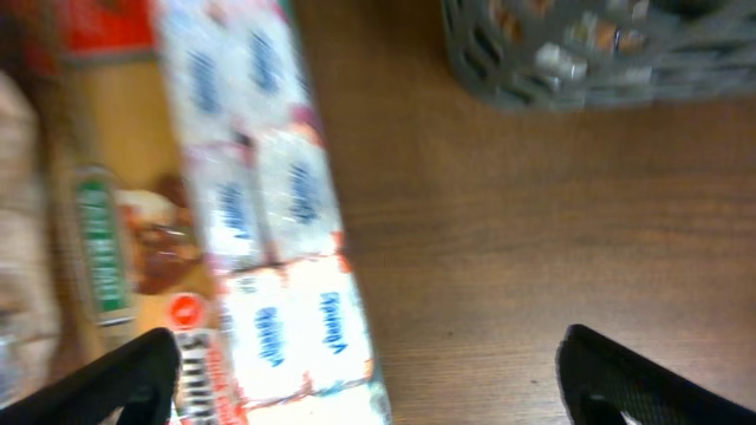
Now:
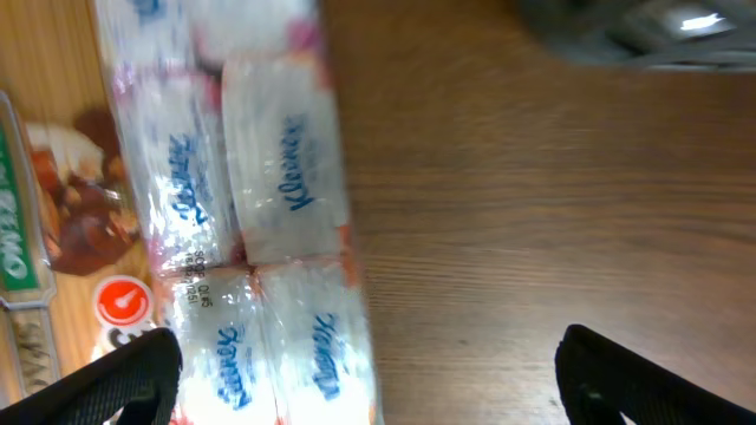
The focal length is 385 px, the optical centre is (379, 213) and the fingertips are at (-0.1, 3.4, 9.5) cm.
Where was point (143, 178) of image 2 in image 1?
[204, 213]
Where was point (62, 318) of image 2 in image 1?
[143, 328]
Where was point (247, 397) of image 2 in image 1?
[281, 357]
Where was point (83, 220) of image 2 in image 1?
[159, 254]
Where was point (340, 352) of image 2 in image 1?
[342, 319]
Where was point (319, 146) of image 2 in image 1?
[317, 182]
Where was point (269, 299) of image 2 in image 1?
[292, 285]
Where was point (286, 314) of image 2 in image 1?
[303, 295]
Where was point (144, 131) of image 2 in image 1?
[205, 182]
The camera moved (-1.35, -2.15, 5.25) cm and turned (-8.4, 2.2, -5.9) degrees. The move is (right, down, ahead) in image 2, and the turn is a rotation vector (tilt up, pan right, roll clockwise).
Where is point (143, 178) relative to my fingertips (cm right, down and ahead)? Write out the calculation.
Match in image 1: (204, 213)
Lens distortion: small
Without the rotation = (204, 213) rotated by (8.4, -2.2, 5.9) degrees = (187, 136)
Disparity in x = 187 - 143 = 44 px
Pixels from centre = 187 - 379 = -192 px
Depth = (focal length * move right - pixels from centre * move ahead) / disparity = (385 * (-1.35) - (-192) * 5.25) / 44 = (-519.75 - (-1008)) / 44 = 488.25 / 44 = 11.1 cm
Right of the camera = (x - centre x) * depth / focal length = (143 - 379) * 11.1 / 385 = -6.8 cm
Down from the camera = (y - centre y) * depth / focal length = (178 - 213) * 11.1 / 385 = -1.0 cm
From the fingertips = (right, down, depth) - fingertips = (-6.8, -1.0, 11.1) - (-0.1, 3.4, 9.5) = (-6.7, -4.4, 1.6) cm
Between the fingers? no
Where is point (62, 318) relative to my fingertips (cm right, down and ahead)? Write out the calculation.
Match in image 1: (143, 328)
Lens distortion: small
Without the rotation = (143, 328) rotated by (8.4, -2.2, 5.9) degrees = (121, 246)
Disparity in y = 246 - 318 = -72 px
Pixels from centre = 246 - 213 = 33 px
Depth = (focal length * move down - pixels from centre * move ahead) / disparity = (385 * (-2.15) - 33 * 5.25) / (-72) = (-827.75 - 173.25) / (-72) = -1001 / (-72) = 13.9 cm
Right of the camera ≈ -11.6 cm
Down from the camera ≈ 3.8 cm
From the fingertips = (right, down, depth) - fingertips = (-11.6, 3.8, 13.9) - (-0.1, 3.4, 9.5) = (-11.5, 0.4, 4.4) cm
Between the fingers? no
